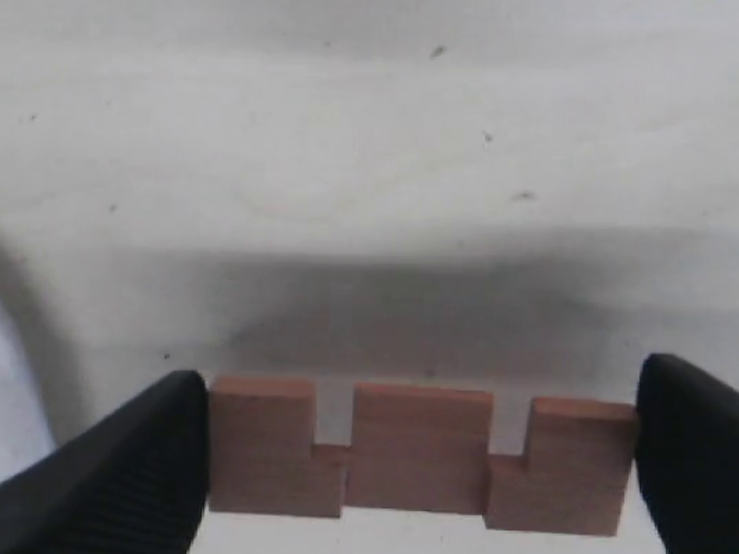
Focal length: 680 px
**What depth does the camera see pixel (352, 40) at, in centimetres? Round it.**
~11 cm

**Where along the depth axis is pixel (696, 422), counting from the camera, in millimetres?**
~96 mm

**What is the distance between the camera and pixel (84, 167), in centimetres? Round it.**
~12 cm

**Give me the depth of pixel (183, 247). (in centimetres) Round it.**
~13 cm

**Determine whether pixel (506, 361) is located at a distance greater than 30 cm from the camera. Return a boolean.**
False

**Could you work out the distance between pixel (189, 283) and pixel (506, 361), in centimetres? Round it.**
~6 cm

